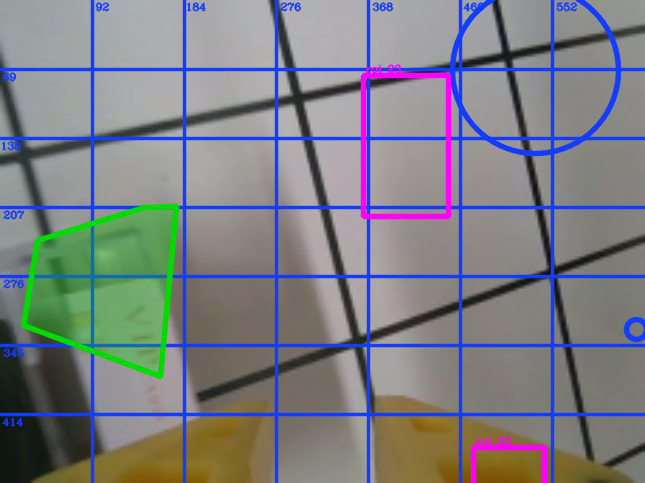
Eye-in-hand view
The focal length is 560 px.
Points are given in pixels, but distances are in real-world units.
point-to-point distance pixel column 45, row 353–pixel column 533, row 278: 0.202 metres
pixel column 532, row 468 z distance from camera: 0.068 metres
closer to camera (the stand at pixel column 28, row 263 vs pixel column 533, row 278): the stand at pixel column 28, row 263
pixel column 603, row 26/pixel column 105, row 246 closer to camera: pixel column 105, row 246
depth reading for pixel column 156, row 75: 0.198 metres
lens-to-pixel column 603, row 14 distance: 0.263 metres
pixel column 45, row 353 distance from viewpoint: 0.151 metres
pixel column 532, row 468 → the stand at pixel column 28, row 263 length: 0.172 metres
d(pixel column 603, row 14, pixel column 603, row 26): 0.005 metres
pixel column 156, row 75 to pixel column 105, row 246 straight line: 0.064 metres
